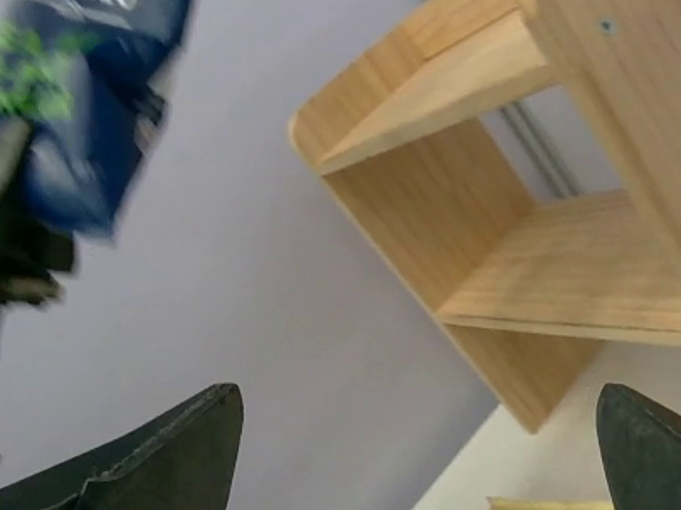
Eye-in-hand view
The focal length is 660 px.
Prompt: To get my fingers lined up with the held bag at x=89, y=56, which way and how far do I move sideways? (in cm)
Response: Close to 15.5 cm left.

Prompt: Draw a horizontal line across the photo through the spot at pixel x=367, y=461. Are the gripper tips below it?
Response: No.

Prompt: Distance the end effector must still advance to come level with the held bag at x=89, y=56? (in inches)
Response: About 8.3 in.

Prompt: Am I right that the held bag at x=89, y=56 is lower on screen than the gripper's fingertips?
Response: No.

